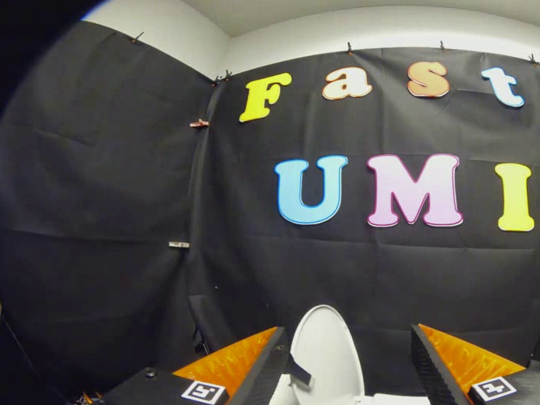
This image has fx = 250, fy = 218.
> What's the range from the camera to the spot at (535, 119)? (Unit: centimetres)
~62.5 cm.
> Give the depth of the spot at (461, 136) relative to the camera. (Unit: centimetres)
~78.9 cm.
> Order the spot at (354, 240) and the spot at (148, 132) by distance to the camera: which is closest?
The spot at (354, 240).
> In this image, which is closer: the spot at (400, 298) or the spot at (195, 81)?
The spot at (400, 298).
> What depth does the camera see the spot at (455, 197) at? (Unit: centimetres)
~74.3 cm.
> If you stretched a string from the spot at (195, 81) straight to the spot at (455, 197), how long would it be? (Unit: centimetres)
~161.5 cm.
